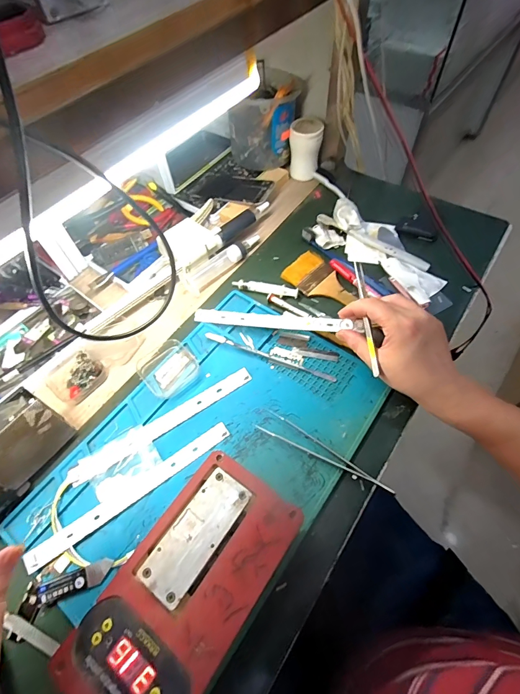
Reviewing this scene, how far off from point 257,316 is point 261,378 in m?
0.088

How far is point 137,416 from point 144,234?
0.953 ft

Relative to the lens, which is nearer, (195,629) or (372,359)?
(195,629)

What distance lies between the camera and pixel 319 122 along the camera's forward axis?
1.889ft

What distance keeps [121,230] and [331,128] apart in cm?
37.8

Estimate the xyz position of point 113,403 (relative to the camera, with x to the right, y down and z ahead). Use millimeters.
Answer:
(-177, 68, 425)

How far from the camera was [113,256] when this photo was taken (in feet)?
1.784

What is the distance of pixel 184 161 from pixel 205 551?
69.1 centimetres

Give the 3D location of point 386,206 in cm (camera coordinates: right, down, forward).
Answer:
(21.1, -23.5, 58.8)

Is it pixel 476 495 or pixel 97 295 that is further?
pixel 476 495

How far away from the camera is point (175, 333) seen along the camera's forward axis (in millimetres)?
466

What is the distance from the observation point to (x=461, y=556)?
0.972 metres

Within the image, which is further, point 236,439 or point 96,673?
point 236,439

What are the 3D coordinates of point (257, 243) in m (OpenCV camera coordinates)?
(-0.004, -0.160, 0.546)

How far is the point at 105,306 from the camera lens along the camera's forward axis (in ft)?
1.623

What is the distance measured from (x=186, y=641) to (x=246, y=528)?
0.084m

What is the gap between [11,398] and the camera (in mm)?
339

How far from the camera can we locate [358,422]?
39.1 cm

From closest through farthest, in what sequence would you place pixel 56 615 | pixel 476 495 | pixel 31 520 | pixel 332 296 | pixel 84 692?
pixel 84 692, pixel 56 615, pixel 31 520, pixel 332 296, pixel 476 495

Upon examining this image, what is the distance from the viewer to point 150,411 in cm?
40.7

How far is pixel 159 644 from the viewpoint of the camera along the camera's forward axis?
255 millimetres

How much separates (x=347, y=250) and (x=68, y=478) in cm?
47.1

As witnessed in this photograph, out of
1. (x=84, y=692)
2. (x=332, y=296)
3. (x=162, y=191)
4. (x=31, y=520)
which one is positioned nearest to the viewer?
(x=84, y=692)
